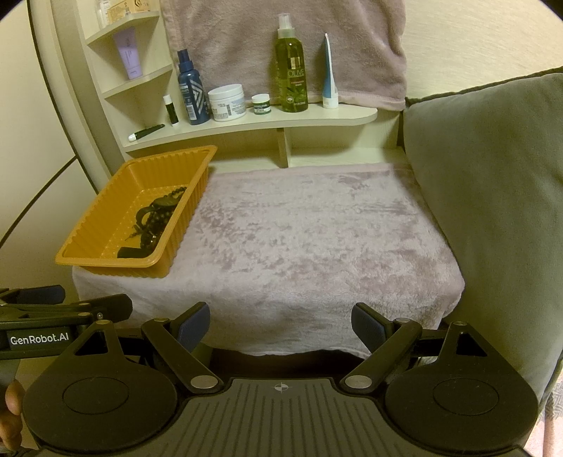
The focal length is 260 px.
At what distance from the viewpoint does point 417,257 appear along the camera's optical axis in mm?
293

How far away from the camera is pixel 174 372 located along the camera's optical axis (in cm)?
5.8

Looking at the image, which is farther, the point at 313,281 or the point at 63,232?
the point at 63,232

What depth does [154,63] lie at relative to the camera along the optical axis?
1.316 ft

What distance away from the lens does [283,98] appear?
15.84 inches

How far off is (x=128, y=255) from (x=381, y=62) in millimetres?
507

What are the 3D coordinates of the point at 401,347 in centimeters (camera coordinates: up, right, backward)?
(-3.3, 3.7, -7.0)

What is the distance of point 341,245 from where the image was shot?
0.325 metres

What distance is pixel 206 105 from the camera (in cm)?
43.2

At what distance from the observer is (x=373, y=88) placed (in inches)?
15.59

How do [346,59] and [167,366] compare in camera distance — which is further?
[346,59]

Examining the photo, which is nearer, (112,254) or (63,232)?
(112,254)

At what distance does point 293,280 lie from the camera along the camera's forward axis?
0.299 m

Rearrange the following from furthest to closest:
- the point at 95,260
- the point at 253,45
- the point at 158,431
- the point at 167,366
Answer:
1. the point at 253,45
2. the point at 95,260
3. the point at 167,366
4. the point at 158,431

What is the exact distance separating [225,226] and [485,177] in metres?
0.347

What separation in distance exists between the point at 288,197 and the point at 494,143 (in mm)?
301

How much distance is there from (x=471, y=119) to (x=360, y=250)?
0.225 m

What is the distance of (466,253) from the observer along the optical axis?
26.4cm

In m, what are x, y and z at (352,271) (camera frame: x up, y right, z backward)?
(-0.035, 0.084, -0.296)

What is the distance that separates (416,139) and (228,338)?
1.396 feet

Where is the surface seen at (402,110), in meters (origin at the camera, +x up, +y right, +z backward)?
(0.252, 0.237, -0.428)

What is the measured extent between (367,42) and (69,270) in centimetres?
82.6

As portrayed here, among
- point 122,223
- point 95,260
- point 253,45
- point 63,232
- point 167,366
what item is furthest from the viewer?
point 63,232
